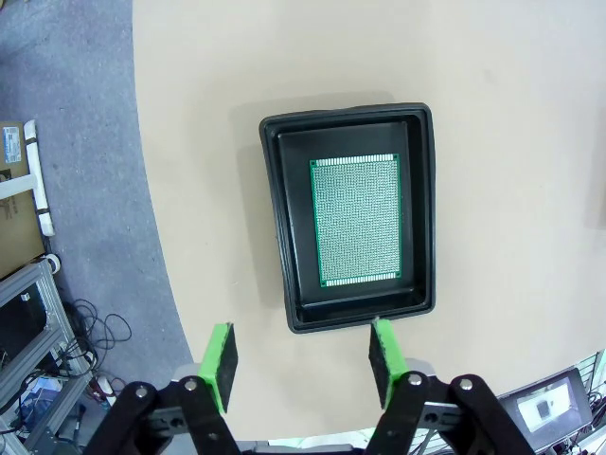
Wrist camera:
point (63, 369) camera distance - 1162 mm
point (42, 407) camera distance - 1199 mm
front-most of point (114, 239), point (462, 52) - Point (462, 52)
